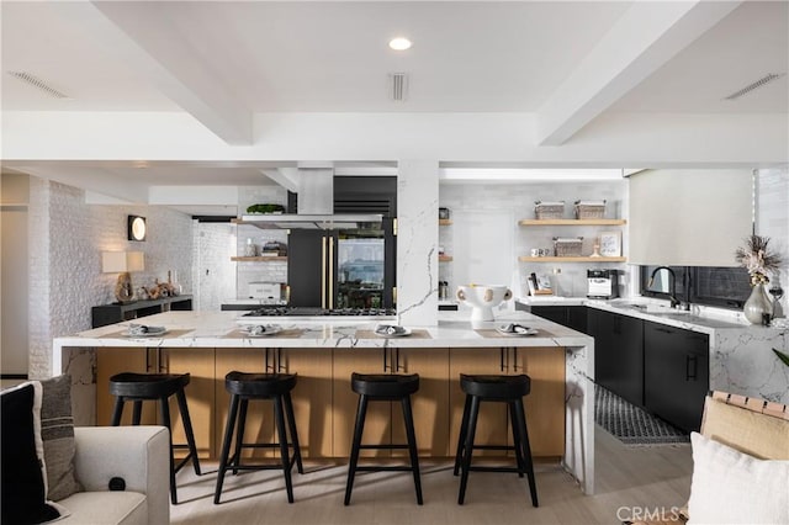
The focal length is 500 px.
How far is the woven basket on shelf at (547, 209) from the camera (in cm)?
601.6
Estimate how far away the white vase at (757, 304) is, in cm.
368.0
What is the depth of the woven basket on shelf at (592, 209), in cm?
597.7
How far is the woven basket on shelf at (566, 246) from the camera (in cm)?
607.4
